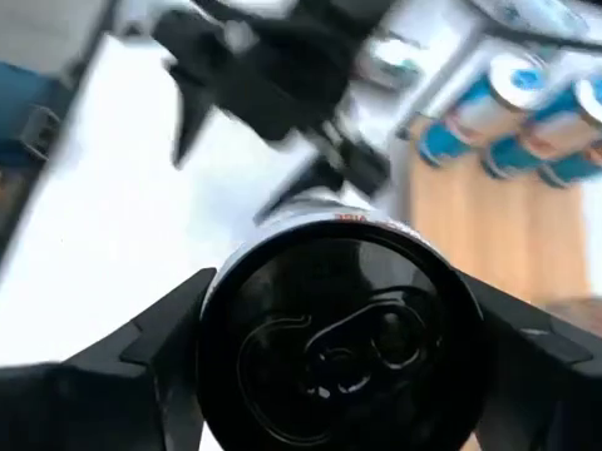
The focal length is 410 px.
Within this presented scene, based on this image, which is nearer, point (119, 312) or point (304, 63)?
point (304, 63)

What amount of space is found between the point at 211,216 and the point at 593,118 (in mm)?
354

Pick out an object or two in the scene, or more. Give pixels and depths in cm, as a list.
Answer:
- canned beverage [341,338]: 8.1 cm

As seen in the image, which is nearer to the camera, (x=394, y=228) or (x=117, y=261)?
(x=394, y=228)

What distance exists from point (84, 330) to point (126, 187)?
152mm

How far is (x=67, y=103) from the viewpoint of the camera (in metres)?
0.43

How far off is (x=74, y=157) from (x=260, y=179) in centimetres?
20.2

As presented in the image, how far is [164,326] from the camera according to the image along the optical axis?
7.1cm

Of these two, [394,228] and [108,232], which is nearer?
[394,228]

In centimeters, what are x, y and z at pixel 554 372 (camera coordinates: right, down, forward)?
(4.0, 2.3, 6.4)

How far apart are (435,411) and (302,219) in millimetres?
46

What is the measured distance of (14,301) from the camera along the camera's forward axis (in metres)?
0.39

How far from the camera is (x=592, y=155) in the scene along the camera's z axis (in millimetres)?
385

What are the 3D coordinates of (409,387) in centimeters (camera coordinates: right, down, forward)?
(2.1, 3.2, 8.1)

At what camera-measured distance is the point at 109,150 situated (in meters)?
0.44

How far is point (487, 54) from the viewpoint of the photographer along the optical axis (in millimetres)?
550

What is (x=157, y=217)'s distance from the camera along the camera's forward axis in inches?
16.90

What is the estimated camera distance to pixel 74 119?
439 mm
